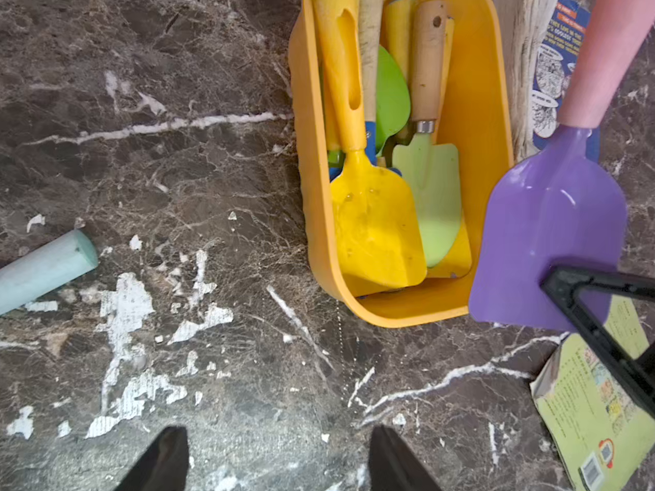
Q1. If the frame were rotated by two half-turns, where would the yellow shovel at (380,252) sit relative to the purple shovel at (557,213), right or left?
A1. Left

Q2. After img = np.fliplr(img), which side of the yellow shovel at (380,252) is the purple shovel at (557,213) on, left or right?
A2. Left

